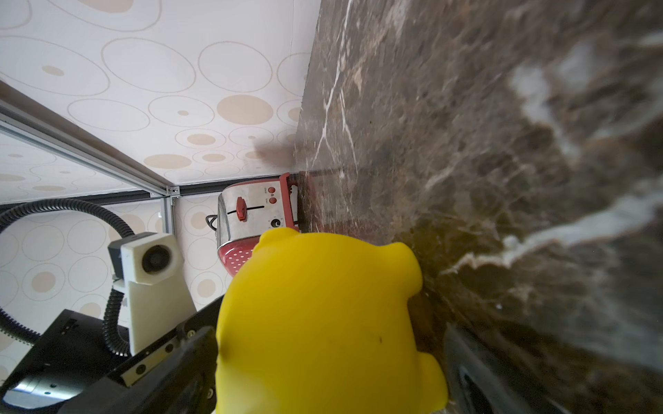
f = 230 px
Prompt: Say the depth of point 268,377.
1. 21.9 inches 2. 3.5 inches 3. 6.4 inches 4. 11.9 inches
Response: 2. 3.5 inches

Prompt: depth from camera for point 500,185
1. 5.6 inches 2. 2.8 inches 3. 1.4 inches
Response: 2. 2.8 inches

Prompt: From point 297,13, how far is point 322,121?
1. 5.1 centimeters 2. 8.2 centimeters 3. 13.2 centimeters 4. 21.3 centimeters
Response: 3. 13.2 centimeters

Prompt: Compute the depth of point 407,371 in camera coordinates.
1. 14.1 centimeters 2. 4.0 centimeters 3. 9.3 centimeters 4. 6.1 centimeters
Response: 3. 9.3 centimeters

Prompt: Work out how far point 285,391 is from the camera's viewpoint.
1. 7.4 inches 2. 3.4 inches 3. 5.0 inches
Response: 2. 3.4 inches

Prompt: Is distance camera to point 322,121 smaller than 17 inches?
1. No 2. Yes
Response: 2. Yes

